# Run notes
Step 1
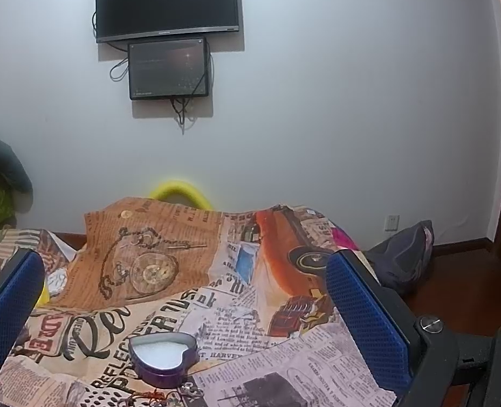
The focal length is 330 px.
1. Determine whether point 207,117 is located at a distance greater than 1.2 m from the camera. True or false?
true
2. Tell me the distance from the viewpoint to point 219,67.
1.54 m.
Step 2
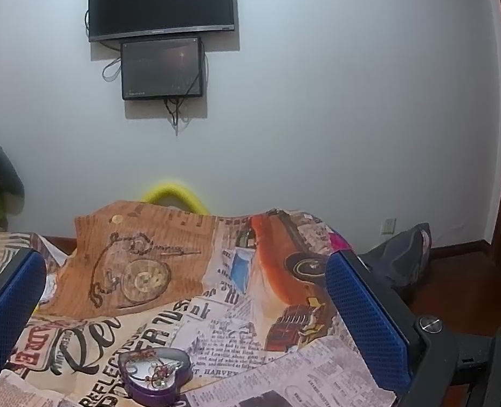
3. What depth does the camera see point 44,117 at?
Roughly 1.51 m.
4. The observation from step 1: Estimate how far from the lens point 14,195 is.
Roughly 1.68 m from the viewpoint.
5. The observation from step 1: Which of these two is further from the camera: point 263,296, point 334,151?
My answer is point 334,151.
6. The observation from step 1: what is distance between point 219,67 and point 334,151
I'd say 0.73 m.
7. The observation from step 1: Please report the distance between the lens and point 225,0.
Roughly 1.38 m.
